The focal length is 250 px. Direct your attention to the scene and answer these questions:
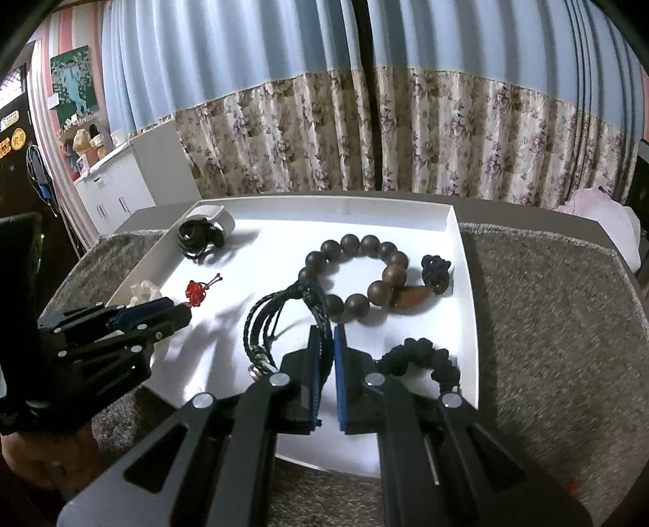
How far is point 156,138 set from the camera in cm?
89.8

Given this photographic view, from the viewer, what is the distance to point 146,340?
118 millimetres

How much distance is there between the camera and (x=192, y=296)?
18.3cm

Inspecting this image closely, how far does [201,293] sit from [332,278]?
0.115m

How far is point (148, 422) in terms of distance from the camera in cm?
13.3

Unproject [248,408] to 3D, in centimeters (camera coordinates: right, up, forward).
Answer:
(-2.3, -4.2, 6.3)

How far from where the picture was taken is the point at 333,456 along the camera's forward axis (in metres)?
0.118

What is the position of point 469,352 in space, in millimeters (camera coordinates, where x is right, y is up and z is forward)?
(88, -52, 128)

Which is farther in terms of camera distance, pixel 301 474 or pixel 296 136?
pixel 296 136

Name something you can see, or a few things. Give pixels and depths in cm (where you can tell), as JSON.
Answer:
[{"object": "coiled black braided band", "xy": [422, 357]}, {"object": "braided black leather bracelet", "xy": [264, 324]}, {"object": "black knotted tassel", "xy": [436, 272], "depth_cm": 19.3}]

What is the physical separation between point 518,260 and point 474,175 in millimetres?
1255

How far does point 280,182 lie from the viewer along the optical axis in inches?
59.67

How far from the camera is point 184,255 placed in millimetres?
264

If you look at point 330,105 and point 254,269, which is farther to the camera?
point 330,105

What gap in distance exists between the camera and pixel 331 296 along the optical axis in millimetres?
187

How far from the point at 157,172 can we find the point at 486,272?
52.09 inches

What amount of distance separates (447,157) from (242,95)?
1.203 meters

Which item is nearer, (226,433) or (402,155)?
(226,433)
